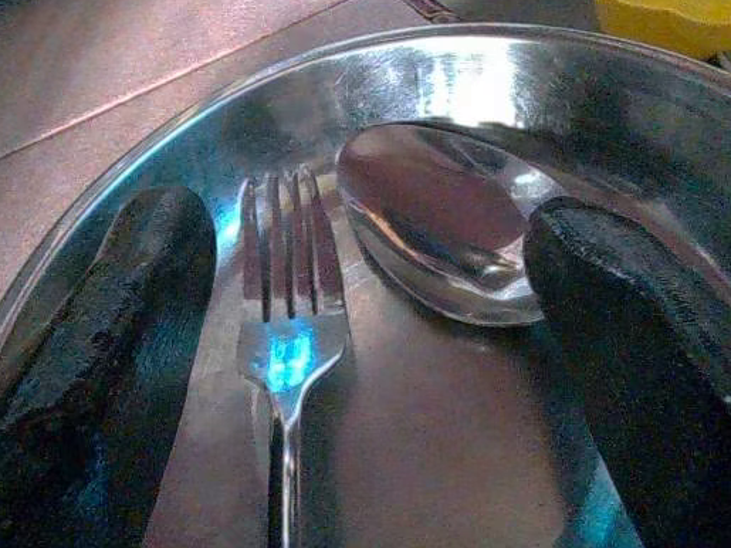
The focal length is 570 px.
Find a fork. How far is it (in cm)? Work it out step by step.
Position in the image: (295, 332)
Opposite edges: (237, 356), (339, 358)
Apparent size = √((339 − 237)² + (358 − 356)²) = 102 px
Real size ≈ 2.1 cm
Depth = focal length × real size / apparent size = 570 × 2.1 / 102 = 11.7 cm
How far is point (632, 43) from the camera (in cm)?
12.3
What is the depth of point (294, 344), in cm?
11.5
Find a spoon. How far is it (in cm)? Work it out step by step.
Position in the image: (440, 202)
Opposite edges: (426, 304), (461, 133)
Apparent size = √((461 − 426)² + (304 − 133)²) = 175 px
Real size ≈ 4.1 cm
Depth = focal length × real size / apparent size = 570 × 4.1 / 175 = 13.4 cm
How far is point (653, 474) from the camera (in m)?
0.07
